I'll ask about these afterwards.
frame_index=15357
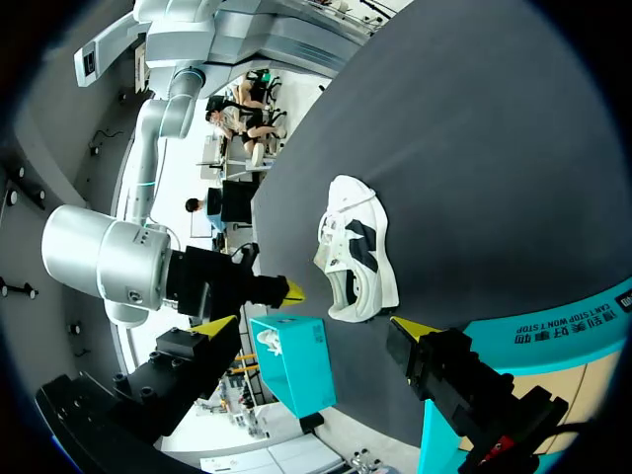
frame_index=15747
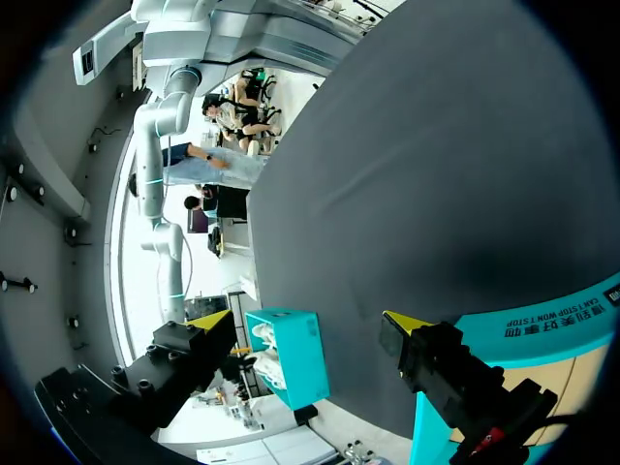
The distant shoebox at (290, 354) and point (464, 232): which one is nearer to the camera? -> point (464, 232)
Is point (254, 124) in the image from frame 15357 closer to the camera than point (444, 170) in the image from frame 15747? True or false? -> false
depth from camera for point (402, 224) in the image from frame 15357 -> about 0.342 m
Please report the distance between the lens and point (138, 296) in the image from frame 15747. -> about 2.266 m
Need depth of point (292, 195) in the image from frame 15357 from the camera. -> about 0.720 m
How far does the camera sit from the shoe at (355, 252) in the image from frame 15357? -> about 0.341 m
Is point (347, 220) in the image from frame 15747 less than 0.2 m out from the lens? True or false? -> false
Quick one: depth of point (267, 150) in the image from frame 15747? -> about 2.999 m
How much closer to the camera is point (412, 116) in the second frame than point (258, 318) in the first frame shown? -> 0.477 m
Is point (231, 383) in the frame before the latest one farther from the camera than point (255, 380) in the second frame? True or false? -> false
